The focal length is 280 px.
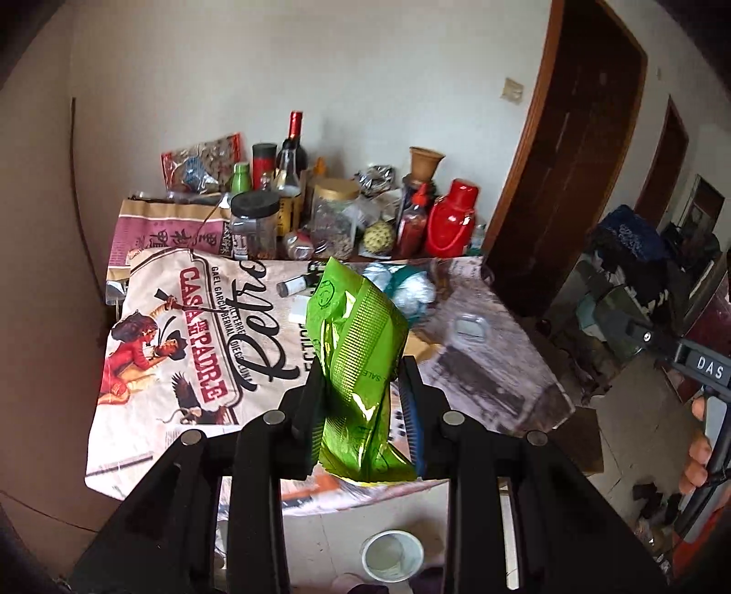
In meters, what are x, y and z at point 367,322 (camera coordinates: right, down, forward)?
(0.000, 0.010, 0.100)

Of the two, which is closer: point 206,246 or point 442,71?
point 206,246

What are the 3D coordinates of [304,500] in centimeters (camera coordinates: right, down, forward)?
(-6.9, 23.2, 24.9)

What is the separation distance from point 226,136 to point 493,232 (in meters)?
1.045

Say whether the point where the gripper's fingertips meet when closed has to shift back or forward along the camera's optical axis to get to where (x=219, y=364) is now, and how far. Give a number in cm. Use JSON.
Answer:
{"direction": "forward", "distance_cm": 23.0}

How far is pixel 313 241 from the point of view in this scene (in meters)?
0.572

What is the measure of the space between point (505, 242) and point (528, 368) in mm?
1678

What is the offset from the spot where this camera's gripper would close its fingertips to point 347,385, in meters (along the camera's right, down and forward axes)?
(-0.006, -0.002, -0.033)

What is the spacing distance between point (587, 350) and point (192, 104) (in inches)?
83.16

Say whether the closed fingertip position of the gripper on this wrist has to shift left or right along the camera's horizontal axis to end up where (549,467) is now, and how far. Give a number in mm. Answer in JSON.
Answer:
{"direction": "right", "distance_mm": 48}

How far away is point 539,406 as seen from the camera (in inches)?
14.86

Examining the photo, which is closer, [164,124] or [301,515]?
[301,515]

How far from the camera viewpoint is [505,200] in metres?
0.984

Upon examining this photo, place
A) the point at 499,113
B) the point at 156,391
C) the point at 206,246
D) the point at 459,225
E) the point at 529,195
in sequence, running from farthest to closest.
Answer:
the point at 529,195 → the point at 499,113 → the point at 459,225 → the point at 206,246 → the point at 156,391

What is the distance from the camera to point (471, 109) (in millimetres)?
717

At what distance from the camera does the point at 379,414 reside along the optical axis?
95mm

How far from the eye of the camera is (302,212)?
605 mm

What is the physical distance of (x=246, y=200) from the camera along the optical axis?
44.7cm

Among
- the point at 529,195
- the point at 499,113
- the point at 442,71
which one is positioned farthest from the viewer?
the point at 529,195

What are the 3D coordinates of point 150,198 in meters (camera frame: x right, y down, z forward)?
(-0.467, -0.208, 0.448)

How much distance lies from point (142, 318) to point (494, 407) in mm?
583

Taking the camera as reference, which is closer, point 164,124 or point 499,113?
point 164,124

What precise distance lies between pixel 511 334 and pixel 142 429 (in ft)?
2.128

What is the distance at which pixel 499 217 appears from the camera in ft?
3.400

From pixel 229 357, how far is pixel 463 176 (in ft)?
2.971

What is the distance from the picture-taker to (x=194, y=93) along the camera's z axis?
492 millimetres

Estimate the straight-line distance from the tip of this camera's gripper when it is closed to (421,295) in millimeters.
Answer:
321
